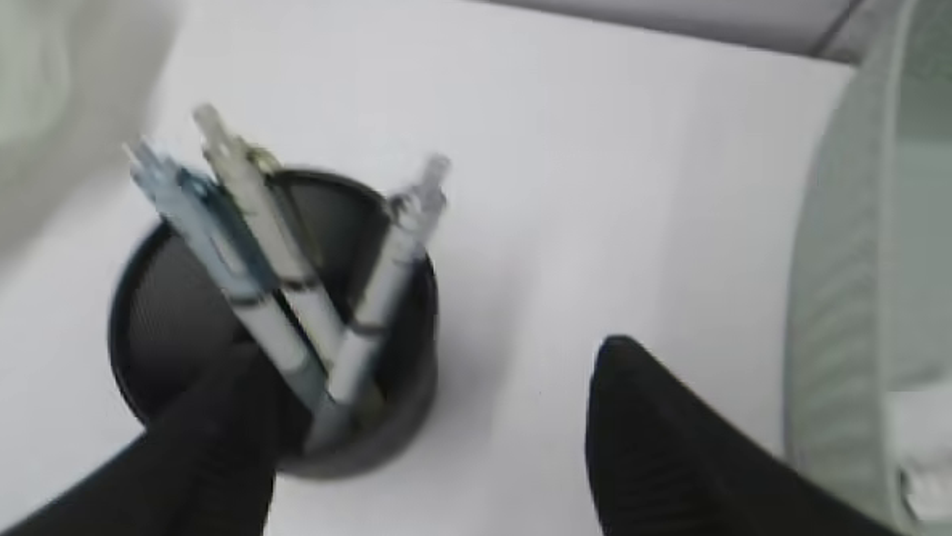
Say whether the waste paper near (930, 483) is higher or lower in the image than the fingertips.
Lower
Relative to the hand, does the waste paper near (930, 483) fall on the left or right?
Right
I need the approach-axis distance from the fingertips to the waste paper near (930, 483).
0.105 m
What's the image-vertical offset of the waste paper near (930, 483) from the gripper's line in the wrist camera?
0.115 m down
